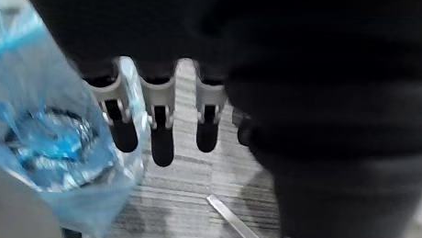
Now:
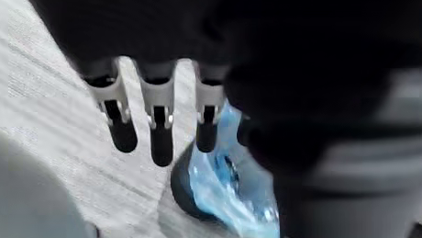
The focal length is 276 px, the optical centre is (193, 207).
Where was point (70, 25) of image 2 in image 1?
on the gripper
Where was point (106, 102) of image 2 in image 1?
on the gripper
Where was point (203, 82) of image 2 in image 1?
on the gripper
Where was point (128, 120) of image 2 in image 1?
on the gripper
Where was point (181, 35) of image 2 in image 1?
on the gripper
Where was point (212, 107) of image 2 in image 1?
on the gripper
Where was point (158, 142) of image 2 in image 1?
on the gripper
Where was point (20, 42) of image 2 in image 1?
out of view
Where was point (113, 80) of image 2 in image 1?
on the gripper
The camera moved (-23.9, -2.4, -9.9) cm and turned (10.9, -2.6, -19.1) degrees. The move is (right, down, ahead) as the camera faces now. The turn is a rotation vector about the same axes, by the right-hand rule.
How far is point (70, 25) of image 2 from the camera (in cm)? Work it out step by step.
Match in image 1: it moves with the camera, so can't triangulate
Depth ≈ 6.9 cm
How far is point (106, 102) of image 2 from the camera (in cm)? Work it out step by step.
Match in image 1: it moves with the camera, so can't triangulate
Depth ≈ 13.9 cm
